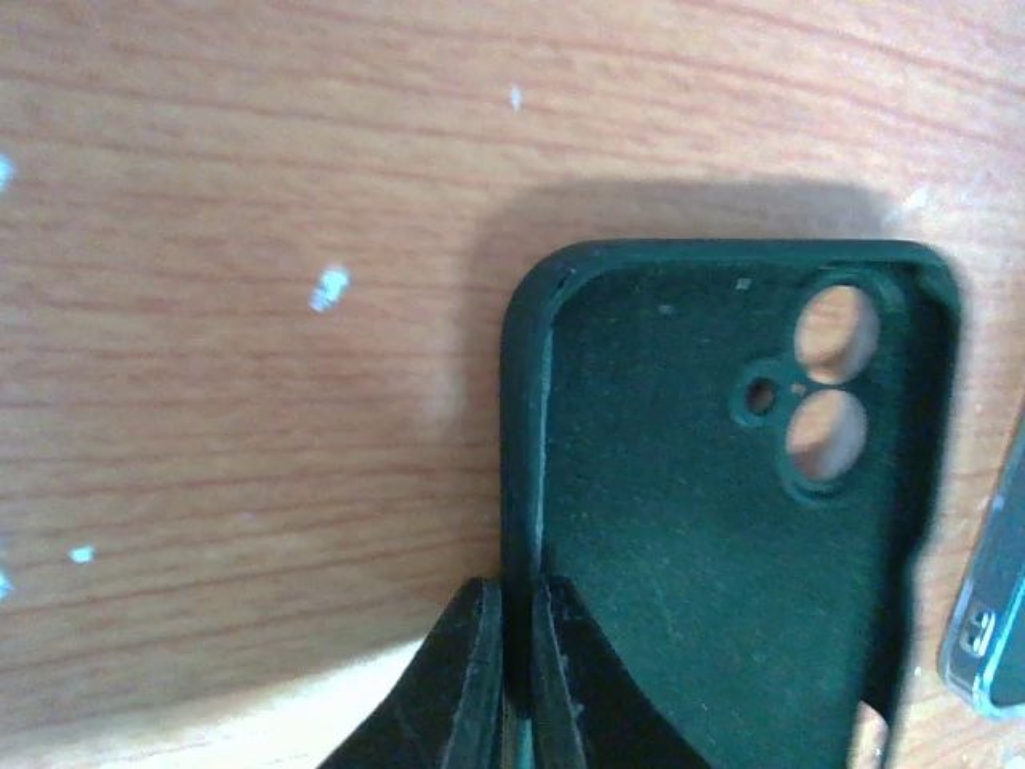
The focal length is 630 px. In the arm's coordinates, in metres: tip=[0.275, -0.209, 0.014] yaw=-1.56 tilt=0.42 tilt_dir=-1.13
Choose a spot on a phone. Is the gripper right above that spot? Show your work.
Phone: at (984, 644)
Spot straight below the gripper: (516, 615)
Offset right in the picture ≈ 0.112 m
Offset up in the picture ≈ -0.036 m
Picture right, in the arm's axes = (cos(yaw), sin(yaw)) = (cos(-1.56), sin(-1.56)) = (0.011, -1.000)
Picture up, in the arm's axes = (-sin(yaw), cos(yaw)) = (1.000, 0.011)
Move = offset right × picture right + offset up × picture up = 0.112 × (0.011, -1.000) + (-0.036) × (1.000, 0.011) = (-0.035, -0.112) m
Target = tip + move = (0.275, -0.209) + (-0.035, -0.112) = (0.240, -0.321) m
Distance to move = √((-0.035)² + (-0.112)²) = 0.117 m
Lined up (within 0.02 m)? 0.117 ≥ 0.02, so no
